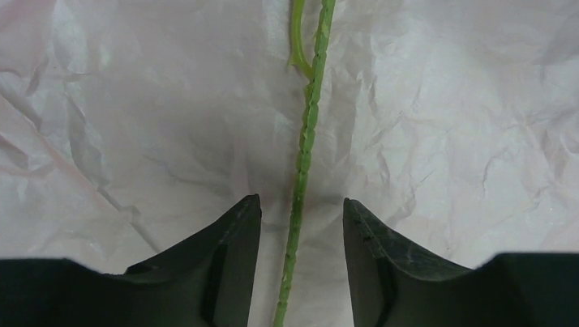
Judging by eye, the point at (354, 13) is 0.137 metres from the camera.
Between the point at (180, 220) and the point at (132, 27), the one more in the foreground is the point at (132, 27).
The point at (577, 146) lies at a distance from the point at (396, 54) of about 0.091 metres.
Relative to the camera, the point at (503, 126) sits at a depth of 0.147 metres.
The point at (396, 54) is at a depth of 0.141 metres.
The distance from the camera to the point at (577, 146) is 0.146 metres.
